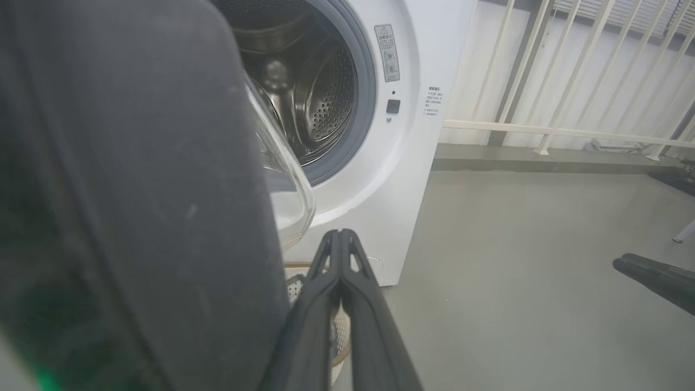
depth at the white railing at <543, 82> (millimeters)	1250
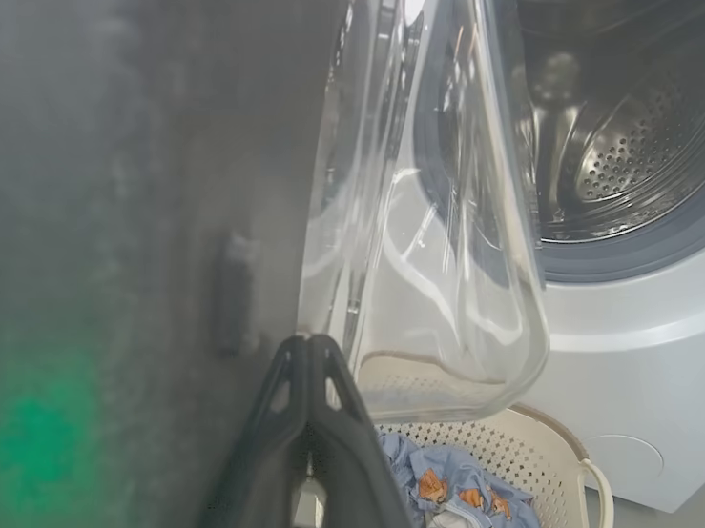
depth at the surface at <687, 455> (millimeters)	556
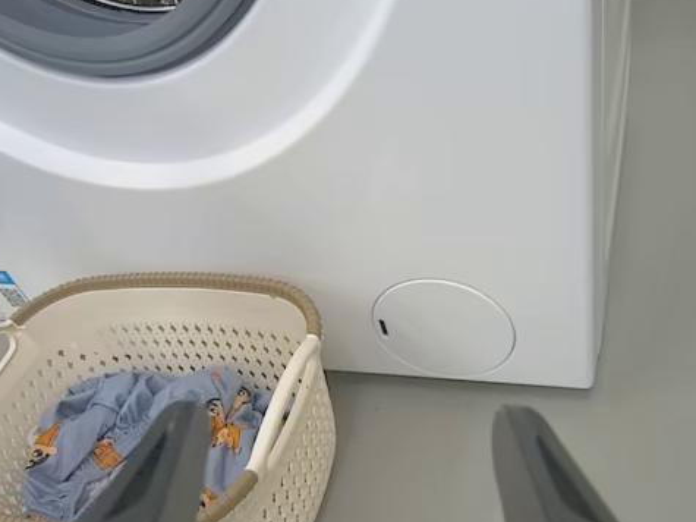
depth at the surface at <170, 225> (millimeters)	550
